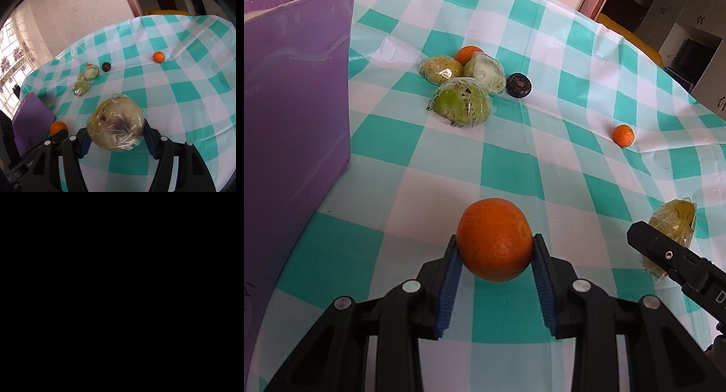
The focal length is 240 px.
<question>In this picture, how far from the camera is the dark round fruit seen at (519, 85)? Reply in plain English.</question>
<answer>From the viewpoint of this photo, the dark round fruit seen at (519, 85) is 304 mm away.</answer>
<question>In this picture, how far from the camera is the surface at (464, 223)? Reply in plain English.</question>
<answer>From the viewpoint of this photo, the surface at (464, 223) is 105 mm away.</answer>
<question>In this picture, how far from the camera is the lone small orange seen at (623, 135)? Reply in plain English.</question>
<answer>From the viewpoint of this photo, the lone small orange seen at (623, 135) is 322 mm away.</answer>
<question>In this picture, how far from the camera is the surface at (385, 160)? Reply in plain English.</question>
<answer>From the viewpoint of this photo, the surface at (385, 160) is 167 mm away.</answer>
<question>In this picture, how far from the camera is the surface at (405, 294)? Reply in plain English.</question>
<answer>From the viewpoint of this photo, the surface at (405, 294) is 71 mm away.</answer>
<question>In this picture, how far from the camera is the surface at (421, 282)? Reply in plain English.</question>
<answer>From the viewpoint of this photo, the surface at (421, 282) is 81 mm away.</answer>
